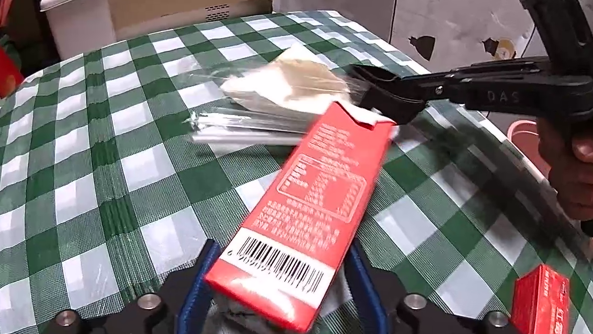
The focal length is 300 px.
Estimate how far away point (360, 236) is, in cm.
15.7
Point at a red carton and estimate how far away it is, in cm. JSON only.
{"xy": [279, 265], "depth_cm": 9.2}
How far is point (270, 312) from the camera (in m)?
0.082
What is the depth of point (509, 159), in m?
0.210
